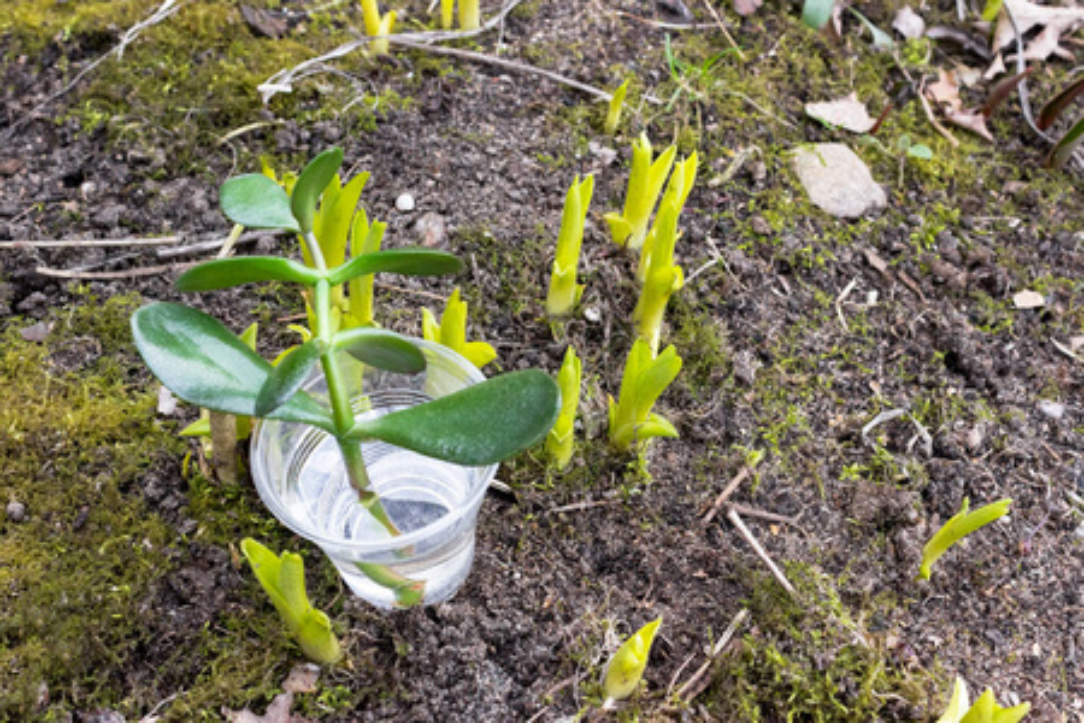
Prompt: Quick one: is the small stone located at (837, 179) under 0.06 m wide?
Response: yes

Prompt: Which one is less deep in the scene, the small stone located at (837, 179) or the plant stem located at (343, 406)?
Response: the plant stem

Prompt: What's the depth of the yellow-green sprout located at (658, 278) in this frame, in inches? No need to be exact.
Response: ~20 in

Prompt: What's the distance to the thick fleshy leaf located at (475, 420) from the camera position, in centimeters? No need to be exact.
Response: ~37 cm

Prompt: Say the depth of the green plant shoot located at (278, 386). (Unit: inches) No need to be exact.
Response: ~14 in

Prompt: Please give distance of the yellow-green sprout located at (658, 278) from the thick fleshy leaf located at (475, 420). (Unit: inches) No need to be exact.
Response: ~6 in

